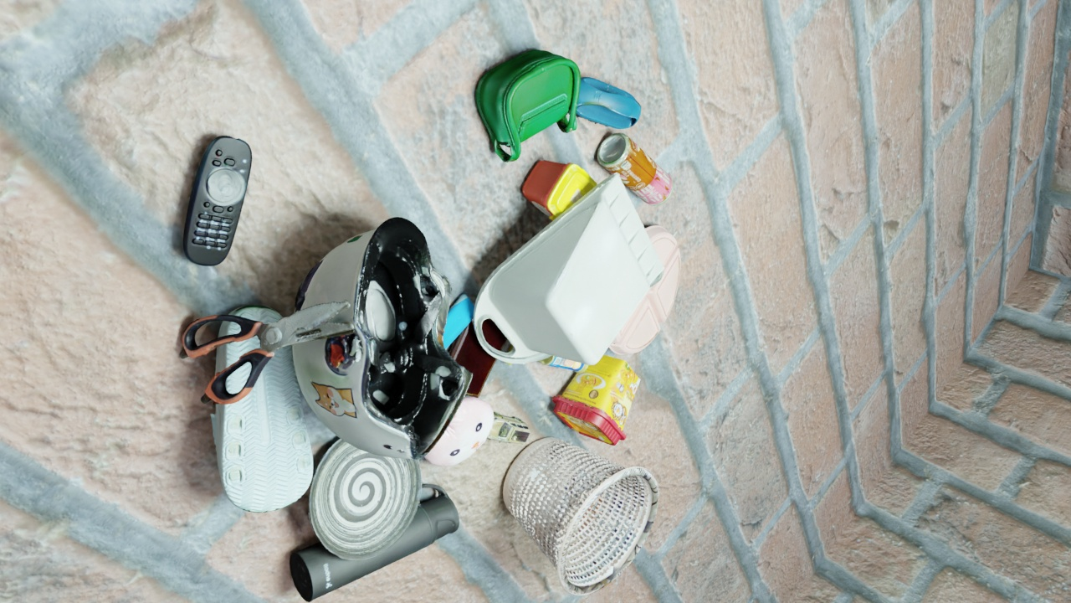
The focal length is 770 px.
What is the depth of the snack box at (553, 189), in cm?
107.3
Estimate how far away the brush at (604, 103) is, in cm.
107.5
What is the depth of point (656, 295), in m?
1.289
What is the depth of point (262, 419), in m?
0.844
